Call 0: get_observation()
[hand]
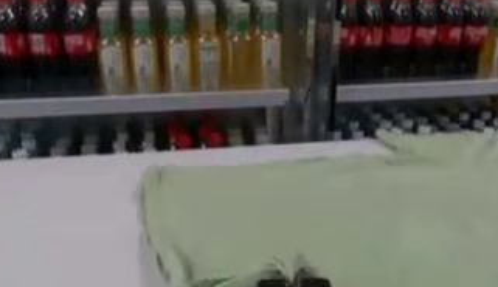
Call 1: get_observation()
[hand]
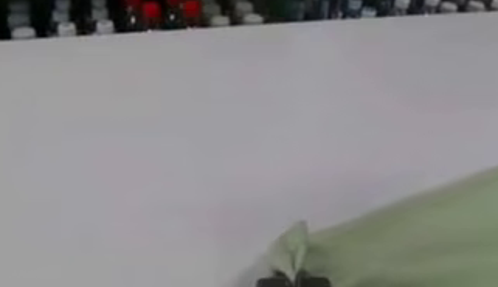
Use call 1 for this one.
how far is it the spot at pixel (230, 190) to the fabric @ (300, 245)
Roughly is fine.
6 cm
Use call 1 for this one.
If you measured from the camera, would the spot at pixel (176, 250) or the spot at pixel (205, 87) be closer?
the spot at pixel (176, 250)
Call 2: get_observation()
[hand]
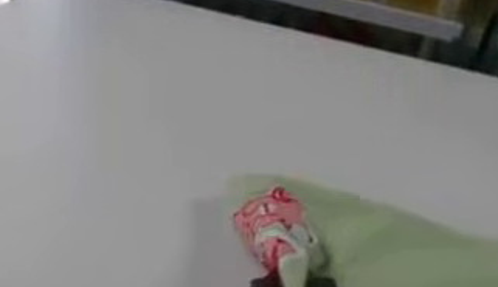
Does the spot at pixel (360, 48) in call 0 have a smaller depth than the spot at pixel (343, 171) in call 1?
no
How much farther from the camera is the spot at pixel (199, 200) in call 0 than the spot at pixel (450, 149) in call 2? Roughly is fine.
15 cm
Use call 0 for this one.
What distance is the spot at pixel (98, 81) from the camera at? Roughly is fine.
117 cm
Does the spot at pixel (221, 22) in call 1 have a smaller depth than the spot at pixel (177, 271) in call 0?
no
